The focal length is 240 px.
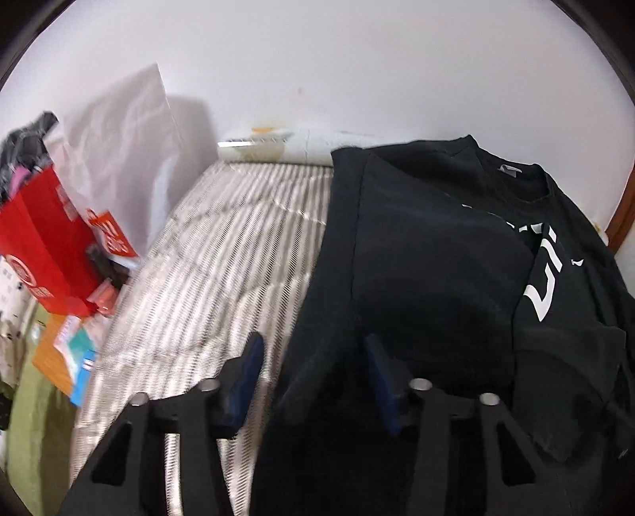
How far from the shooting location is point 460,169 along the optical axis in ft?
0.755

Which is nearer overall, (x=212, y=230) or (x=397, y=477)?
(x=397, y=477)

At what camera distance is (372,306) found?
0.127 metres

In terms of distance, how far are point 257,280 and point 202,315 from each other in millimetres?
43

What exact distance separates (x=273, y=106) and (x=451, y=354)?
1.089 ft

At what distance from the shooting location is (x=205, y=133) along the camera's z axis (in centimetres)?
28.9

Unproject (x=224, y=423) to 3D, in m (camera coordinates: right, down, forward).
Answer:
(-0.029, 0.048, 0.064)

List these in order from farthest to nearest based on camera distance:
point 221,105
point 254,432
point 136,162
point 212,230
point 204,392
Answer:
point 221,105 → point 136,162 → point 212,230 → point 254,432 → point 204,392

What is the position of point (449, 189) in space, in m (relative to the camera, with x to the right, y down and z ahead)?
(0.151, -0.096, 0.232)

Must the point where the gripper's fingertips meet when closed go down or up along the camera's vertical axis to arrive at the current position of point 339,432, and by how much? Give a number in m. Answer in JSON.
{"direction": "down", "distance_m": 0.035}

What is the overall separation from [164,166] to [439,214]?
0.320 m

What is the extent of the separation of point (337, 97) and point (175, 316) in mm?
302

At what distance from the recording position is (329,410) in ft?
0.328

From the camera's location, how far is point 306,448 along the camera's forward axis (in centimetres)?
8.7

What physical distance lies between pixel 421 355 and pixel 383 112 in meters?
0.294

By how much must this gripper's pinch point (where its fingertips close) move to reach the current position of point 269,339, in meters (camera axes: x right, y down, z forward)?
(-0.025, 0.002, 0.003)

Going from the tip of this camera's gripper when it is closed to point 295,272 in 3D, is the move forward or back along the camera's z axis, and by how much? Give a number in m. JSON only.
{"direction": "forward", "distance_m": 0.036}

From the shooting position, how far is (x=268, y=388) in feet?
0.378

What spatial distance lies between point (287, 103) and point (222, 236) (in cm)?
21.0

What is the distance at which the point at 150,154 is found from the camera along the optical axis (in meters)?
0.228

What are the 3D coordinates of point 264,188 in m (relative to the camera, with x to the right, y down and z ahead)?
(-0.051, -0.090, 0.239)

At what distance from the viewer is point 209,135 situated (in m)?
0.294

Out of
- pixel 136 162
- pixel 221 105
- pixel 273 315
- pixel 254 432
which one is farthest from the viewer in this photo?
pixel 221 105

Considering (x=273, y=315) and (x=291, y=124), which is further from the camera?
(x=291, y=124)

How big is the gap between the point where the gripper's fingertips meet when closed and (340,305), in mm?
24

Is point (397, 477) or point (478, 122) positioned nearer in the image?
point (397, 477)

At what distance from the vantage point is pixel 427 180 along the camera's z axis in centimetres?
23.5
